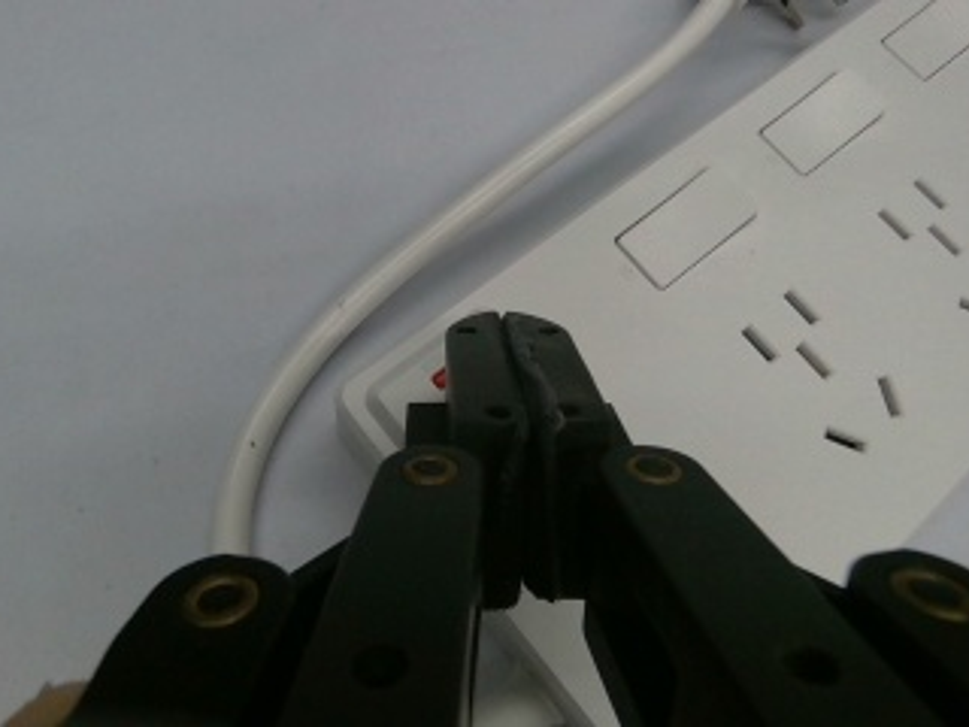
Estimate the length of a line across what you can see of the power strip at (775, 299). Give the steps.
Actual size ≈ 8.5 cm
Edge pixels: (670, 153), (929, 512)
Apparent size = √((929 − 670)² + (512 − 153)²) = 443 px
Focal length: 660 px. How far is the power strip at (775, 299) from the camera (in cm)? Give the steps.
Depth = focal length × actual size ÷ apparent size = 660 × 8.5 ÷ 443 = 12.7 cm
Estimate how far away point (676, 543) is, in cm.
6.2
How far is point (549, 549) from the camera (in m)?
0.08
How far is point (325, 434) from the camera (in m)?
0.14
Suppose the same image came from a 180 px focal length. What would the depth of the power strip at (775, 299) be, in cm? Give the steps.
Depth = focal length × actual size ÷ apparent size = 180 × 8.5 ÷ 443 = 3.5 cm
